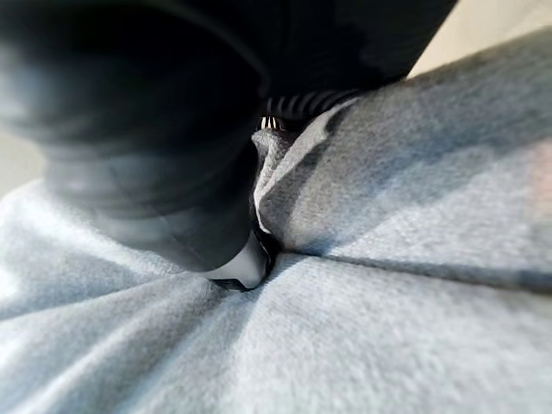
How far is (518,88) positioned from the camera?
53 mm

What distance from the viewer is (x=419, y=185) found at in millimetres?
69

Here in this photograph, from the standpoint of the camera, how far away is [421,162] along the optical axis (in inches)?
2.68

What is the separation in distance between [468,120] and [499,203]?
20 millimetres

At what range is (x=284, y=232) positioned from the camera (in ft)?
0.278

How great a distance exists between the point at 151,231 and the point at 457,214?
75mm

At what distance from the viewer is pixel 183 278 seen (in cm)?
9.1

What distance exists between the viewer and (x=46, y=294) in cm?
9.1

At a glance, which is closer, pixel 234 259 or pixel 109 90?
pixel 109 90

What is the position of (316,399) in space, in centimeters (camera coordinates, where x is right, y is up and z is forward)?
(1.2, -4.4, 6.3)

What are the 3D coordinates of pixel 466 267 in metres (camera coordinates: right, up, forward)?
(0.046, -0.012, 0.060)

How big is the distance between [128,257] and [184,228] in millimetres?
42

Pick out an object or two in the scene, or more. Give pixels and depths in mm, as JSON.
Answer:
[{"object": "grey cushion", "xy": [388, 328], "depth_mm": 64}]

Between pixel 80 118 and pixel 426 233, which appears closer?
pixel 80 118

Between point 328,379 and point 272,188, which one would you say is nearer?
point 328,379

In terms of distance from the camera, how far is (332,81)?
0.231 ft

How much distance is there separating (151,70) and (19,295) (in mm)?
99

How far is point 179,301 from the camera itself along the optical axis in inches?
3.36
